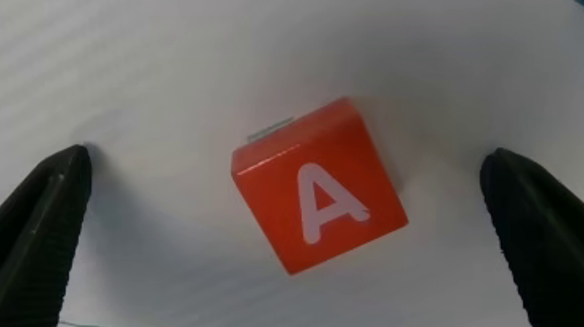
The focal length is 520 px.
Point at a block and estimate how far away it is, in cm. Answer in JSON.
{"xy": [308, 172], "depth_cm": 10.9}
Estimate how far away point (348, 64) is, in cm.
11.6
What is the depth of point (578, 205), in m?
0.096
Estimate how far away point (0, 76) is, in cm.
11.7
